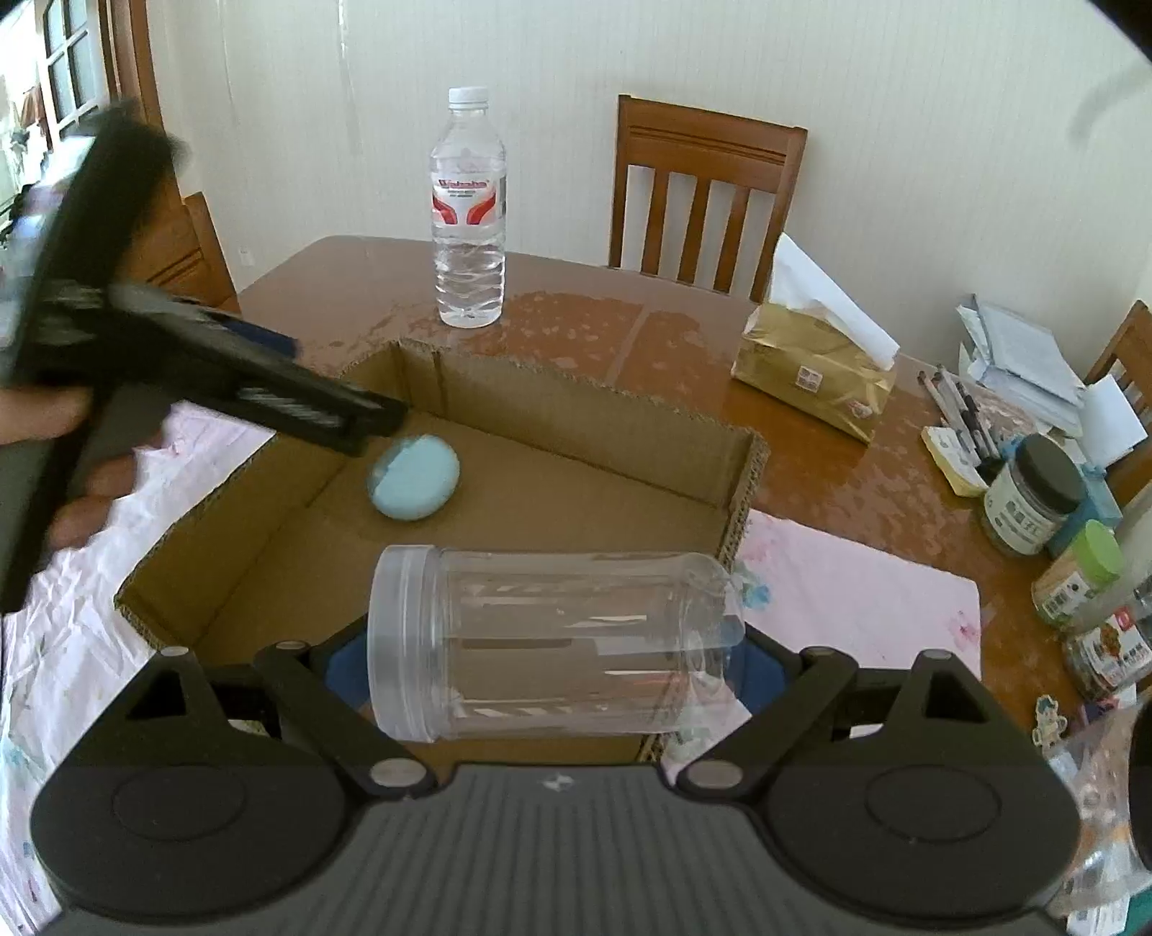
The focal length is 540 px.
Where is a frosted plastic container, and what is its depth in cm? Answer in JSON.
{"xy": [477, 641], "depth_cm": 11.0}
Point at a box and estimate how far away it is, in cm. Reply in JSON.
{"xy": [566, 463], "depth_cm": 34.4}
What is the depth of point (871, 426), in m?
0.368
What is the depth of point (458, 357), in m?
0.329
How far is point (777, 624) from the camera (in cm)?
28.0
